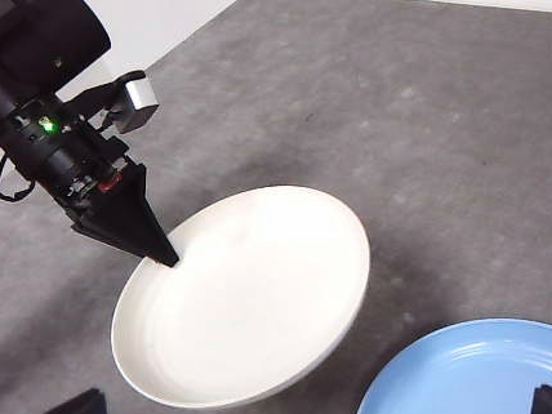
> How wide does the white plate at <214, 332> measure?
approx. 190 mm
> What's the depth to the white plate at <214, 332>?
approx. 419 mm
